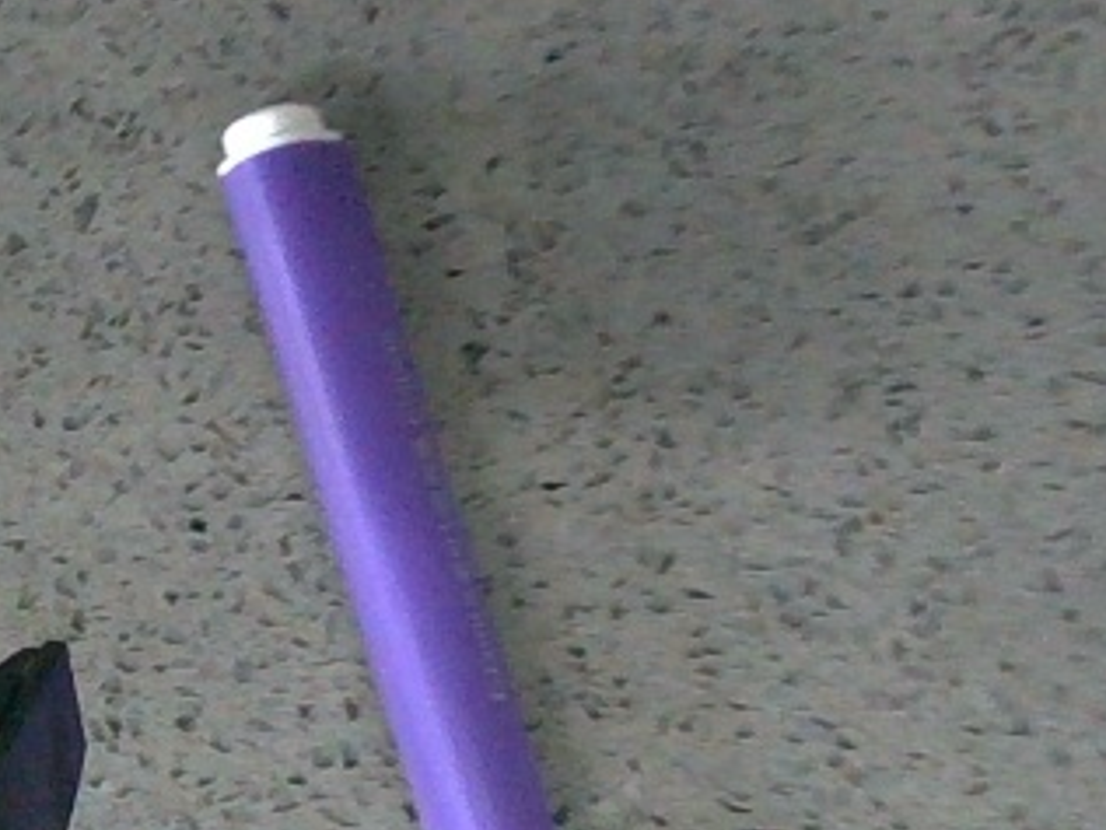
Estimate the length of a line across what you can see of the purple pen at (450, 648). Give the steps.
True size ~ 1.4 cm
Endpoints: (375, 672), (496, 635)
Apparent size = sqrt((496 - 375)**2 + (672 - 635)**2) = 127 px
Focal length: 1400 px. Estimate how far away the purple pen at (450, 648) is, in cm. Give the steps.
Depth = focal length * true size / apparent size = 1400 * 1.4 / 127 = 15.4 cm
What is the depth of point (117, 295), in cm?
17.1
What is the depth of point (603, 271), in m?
0.17
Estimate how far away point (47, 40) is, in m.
0.17
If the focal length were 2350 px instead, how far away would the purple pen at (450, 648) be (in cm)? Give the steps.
Depth = focal length * true size / apparent size = 2350 * 1.4 / 127 = 25.9 cm
